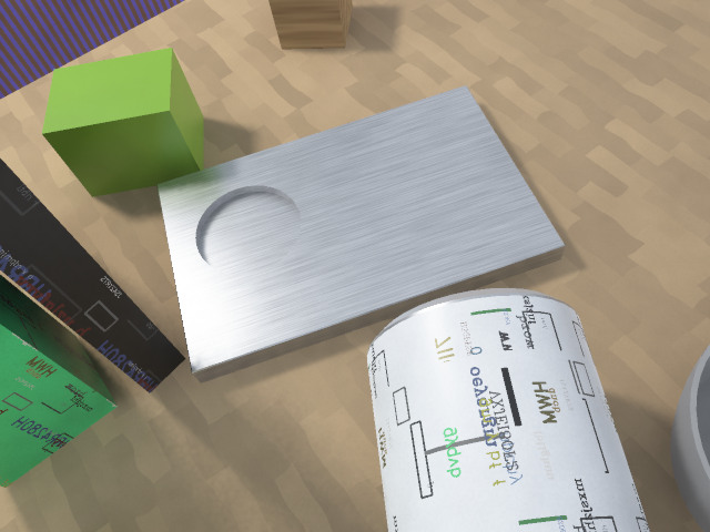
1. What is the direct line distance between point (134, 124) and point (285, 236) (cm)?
8.7
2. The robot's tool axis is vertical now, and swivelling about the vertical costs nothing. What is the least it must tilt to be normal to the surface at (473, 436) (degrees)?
16
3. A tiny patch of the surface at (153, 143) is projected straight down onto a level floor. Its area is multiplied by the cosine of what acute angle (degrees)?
90
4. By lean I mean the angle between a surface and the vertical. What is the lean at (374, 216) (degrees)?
90
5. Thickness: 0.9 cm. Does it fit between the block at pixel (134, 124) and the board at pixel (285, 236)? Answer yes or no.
No
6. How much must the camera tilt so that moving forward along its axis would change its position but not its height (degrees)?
58
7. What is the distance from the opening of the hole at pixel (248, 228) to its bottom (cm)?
0.5
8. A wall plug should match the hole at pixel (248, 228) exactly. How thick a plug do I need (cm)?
5.0
